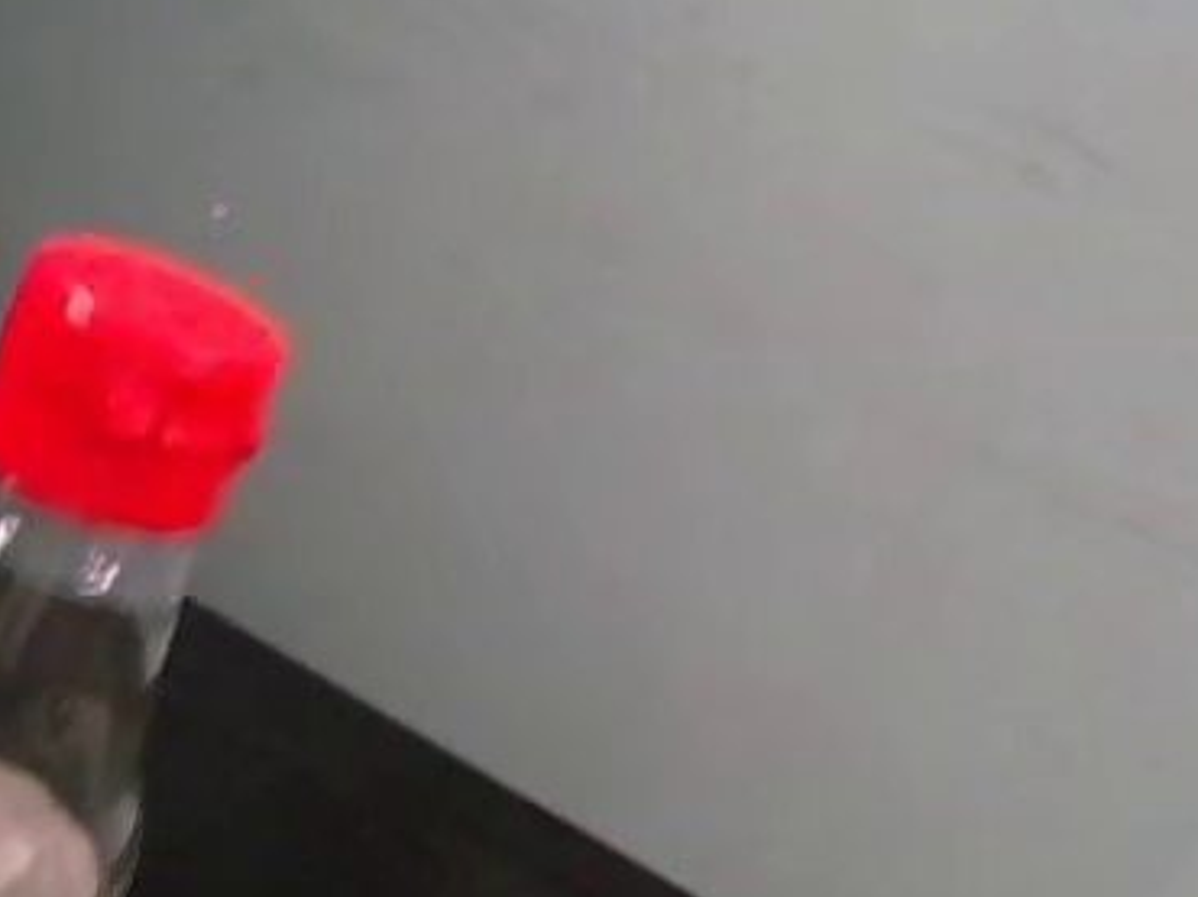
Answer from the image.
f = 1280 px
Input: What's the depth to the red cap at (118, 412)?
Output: 5.2 in
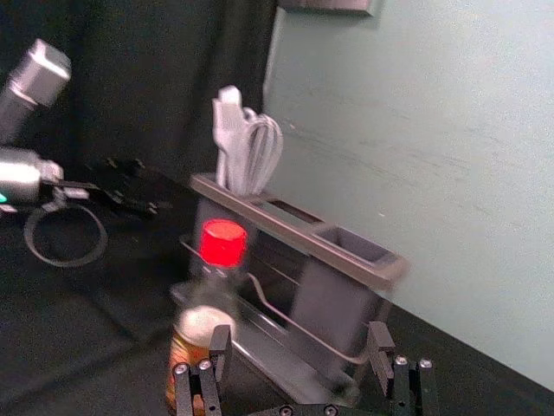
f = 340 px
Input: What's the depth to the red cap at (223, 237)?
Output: 8.9 in
